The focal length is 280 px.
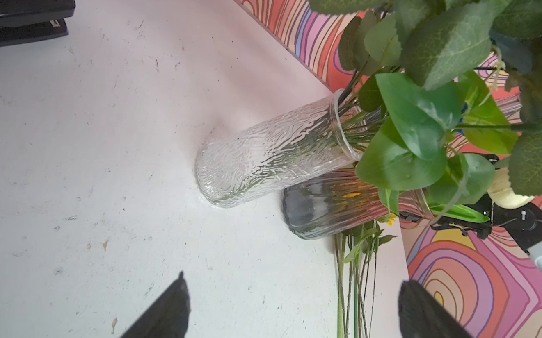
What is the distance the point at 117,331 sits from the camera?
26.2 cm

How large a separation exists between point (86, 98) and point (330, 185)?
1.012ft

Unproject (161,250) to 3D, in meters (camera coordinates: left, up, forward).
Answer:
(0.110, -0.076, 0.302)

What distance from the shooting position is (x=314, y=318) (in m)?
0.452

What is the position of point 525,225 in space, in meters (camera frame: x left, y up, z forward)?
(-0.403, -0.083, 0.413)

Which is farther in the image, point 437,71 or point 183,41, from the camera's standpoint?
point 183,41

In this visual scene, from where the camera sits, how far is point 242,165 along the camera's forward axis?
1.006ft

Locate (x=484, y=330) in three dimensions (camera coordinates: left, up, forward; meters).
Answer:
(-0.551, -0.387, 0.708)

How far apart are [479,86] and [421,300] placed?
0.145m

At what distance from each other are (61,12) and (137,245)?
0.205 metres

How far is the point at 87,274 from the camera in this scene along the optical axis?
25.4 cm

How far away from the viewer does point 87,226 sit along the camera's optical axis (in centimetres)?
26.0

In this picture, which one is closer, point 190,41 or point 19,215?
point 19,215

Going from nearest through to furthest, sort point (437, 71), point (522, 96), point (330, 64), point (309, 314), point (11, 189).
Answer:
point (437, 71) < point (522, 96) < point (11, 189) < point (309, 314) < point (330, 64)

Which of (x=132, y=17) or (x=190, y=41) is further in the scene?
(x=190, y=41)

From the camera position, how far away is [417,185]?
14.8 cm

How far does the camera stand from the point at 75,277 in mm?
248

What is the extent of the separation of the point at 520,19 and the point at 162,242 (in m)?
0.331

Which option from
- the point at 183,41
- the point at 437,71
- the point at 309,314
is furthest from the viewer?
the point at 309,314

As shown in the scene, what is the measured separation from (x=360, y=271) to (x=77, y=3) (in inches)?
24.09

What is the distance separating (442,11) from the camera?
10.9 centimetres

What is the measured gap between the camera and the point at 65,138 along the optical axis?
0.852 ft

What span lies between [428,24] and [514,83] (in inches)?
5.01
